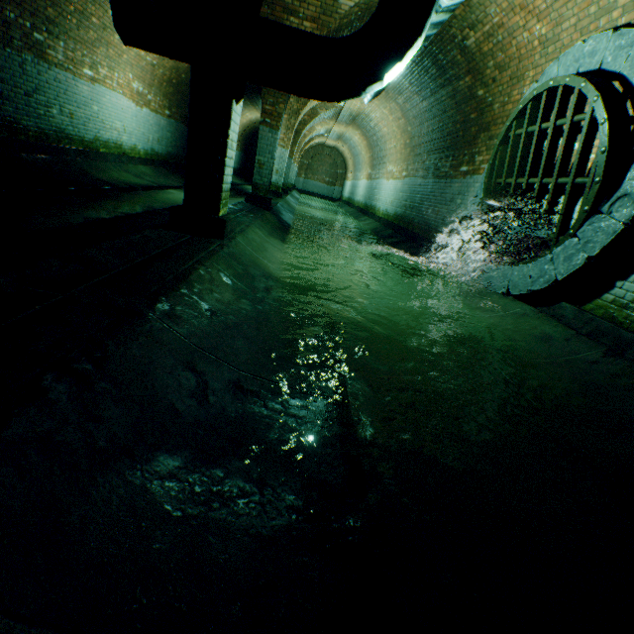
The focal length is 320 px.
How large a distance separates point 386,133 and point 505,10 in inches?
375

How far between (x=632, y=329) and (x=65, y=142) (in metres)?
11.4

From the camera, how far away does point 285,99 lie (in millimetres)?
7434

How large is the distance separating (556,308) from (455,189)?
15.8ft

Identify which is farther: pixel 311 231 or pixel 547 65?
pixel 311 231

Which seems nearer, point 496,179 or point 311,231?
point 496,179

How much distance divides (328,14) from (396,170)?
7723mm

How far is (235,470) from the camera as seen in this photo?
131 centimetres

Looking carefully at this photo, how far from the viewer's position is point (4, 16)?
224 inches

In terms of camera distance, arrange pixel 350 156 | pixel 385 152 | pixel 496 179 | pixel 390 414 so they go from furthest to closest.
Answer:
1. pixel 350 156
2. pixel 385 152
3. pixel 496 179
4. pixel 390 414

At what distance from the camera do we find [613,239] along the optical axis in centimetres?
348

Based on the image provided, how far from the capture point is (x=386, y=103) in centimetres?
1182

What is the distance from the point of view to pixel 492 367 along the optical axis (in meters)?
3.20

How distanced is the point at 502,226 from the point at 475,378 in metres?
3.62

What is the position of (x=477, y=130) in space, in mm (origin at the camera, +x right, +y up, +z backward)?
(3628, 4209, -7145)

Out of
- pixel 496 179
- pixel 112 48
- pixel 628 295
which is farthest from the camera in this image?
pixel 112 48

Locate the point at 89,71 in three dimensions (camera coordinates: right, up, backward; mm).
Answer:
(-5754, 6206, -8023)

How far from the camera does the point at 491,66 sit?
6121mm

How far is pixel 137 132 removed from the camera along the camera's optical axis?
10805 mm

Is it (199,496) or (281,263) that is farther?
(281,263)

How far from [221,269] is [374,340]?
1690 mm

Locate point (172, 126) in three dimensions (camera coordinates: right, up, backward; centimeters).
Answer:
(-607, 803, -1334)

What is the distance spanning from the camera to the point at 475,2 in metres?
5.39
